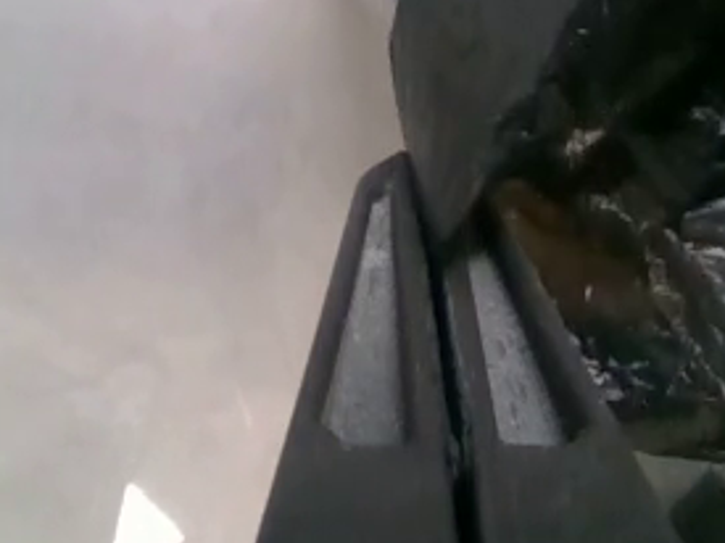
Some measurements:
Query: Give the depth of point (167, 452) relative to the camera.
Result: Roughly 39.7cm.
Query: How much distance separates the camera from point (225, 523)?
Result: Looks like 40.9cm.
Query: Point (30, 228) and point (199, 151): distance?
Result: Somewhere around 7.9cm.
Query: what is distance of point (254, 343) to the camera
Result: Roughly 39.0cm.
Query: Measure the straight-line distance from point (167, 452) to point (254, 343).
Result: 6.5cm or so.
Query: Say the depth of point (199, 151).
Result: 36.6cm.
